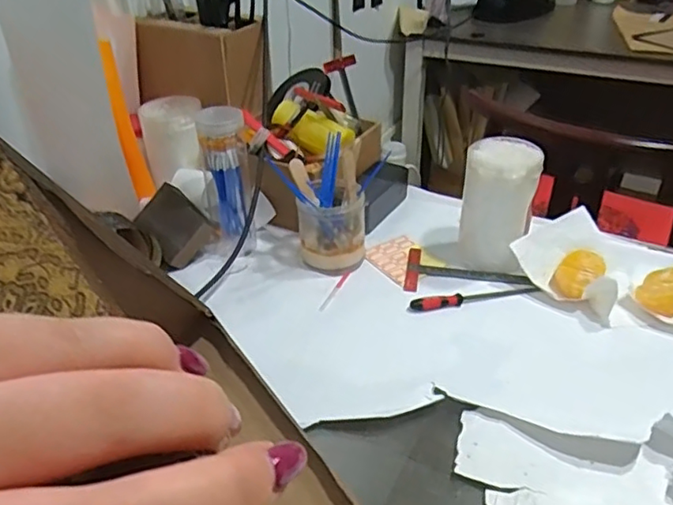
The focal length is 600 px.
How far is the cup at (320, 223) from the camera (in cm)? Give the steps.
Endpoints: (303, 165), (331, 272)
Physical span ≈ 13.8 cm
Span in pixels = √((331 − 303)² + (272 − 165)²) = 111 px
Distance = focal length × physical span / span in pixels = 600 × 13.8 / 111 = 74.6 cm
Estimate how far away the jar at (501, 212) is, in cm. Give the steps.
Endpoints: (509, 137), (493, 271)
Physical span ≈ 16.4 cm
Span in pixels = √((509 − 493)² + (271 − 137)²) = 135 px
Distance = focal length × physical span / span in pixels = 600 × 16.4 / 135 = 72.9 cm
